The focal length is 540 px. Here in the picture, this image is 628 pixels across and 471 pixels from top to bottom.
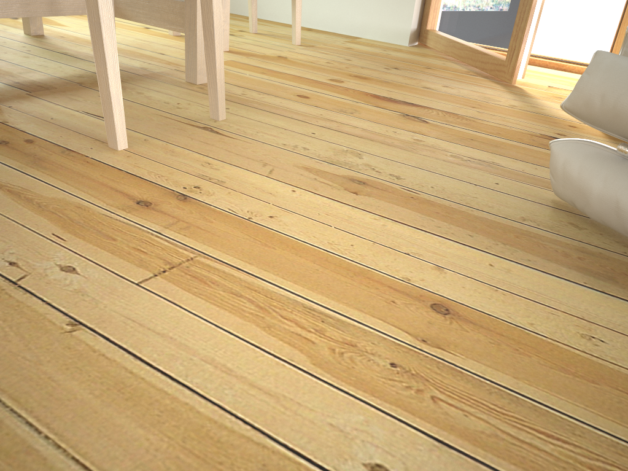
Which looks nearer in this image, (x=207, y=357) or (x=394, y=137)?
(x=207, y=357)

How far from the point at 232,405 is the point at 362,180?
66 centimetres

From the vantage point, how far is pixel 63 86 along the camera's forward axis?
152 centimetres

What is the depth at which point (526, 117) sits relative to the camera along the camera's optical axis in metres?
1.71

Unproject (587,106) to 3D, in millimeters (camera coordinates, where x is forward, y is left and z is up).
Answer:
(961, -486, 229)

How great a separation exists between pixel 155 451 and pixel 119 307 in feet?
0.75

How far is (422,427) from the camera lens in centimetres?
56

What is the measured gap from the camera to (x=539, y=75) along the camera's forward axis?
2.40 m

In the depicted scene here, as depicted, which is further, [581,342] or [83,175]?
[83,175]

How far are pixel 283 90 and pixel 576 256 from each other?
109 centimetres

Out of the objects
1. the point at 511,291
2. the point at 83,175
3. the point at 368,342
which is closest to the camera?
the point at 368,342

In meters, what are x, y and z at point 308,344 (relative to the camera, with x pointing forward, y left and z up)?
(0.65, 0.01, -0.13)

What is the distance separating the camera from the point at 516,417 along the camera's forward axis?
579 millimetres

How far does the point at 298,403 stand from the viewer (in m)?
0.57

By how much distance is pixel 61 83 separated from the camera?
5.08ft

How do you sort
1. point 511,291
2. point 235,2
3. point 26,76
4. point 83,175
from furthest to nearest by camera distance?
1. point 235,2
2. point 26,76
3. point 83,175
4. point 511,291

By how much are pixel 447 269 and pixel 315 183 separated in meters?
0.36

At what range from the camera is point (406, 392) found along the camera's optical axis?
0.60m

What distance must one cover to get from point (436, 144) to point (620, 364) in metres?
0.81

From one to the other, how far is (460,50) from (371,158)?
1.49 metres

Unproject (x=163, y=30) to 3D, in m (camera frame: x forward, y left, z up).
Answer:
(2.53, 0.71, 0.96)

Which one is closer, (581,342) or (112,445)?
(112,445)

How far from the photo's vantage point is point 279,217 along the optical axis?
94cm
